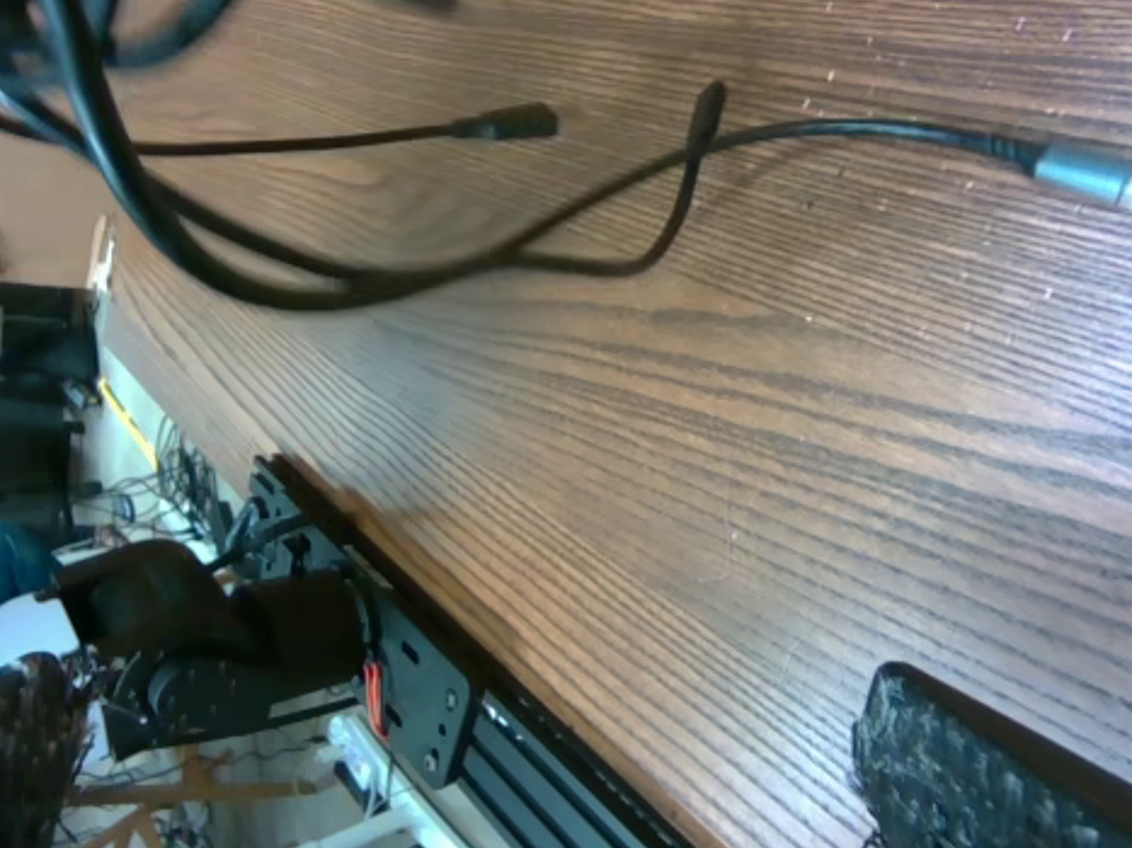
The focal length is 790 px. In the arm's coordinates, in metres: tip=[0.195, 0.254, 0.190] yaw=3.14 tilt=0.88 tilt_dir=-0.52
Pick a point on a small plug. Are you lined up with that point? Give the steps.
Small plug: at (1084, 170)
Spot straight below the gripper: (973, 513)
Offset right in the image ≈ 0.025 m
Offset up in the image ≈ 0.096 m
Image right, in the arm's axes = (cos(yaw), sin(yaw)) = (cos(3.14), sin(3.14)) = (-1.000, 0.002)
Image up, in the arm's axes = (-sin(yaw), cos(yaw)) = (-0.002, -1.000)
Move = offset right * image right + offset up * image up = 0.025 * (-1.000, 0.002) + 0.096 * (-0.002, -1.000) = (-0.025, -0.096) m
Target = tip + move = (0.195, 0.254) + (-0.025, -0.096) = (0.170, 0.158) m
Length of the move = sqrt((-0.025)^2 + (-0.096)^2) = 0.099 m
Lined up (within 0.02 m)? 0.099 >= 0.02, so no
